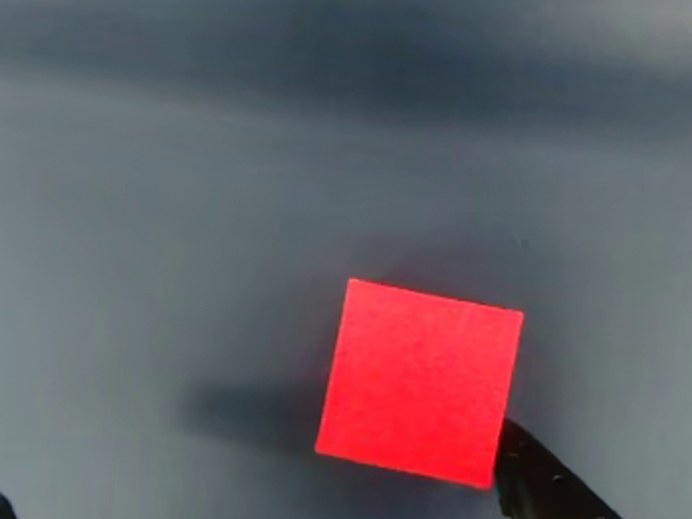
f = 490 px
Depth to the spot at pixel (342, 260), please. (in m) That's 0.138 meters.
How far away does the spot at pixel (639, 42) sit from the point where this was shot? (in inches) The camera is 5.1 inches from the spot at pixel (639, 42).
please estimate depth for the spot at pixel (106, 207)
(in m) I'd estimate 0.148 meters.
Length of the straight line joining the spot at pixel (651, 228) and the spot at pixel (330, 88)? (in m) approx 0.098 meters
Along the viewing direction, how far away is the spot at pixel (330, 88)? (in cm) 14.2 centimeters from the camera.
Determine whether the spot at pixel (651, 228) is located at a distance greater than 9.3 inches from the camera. nope
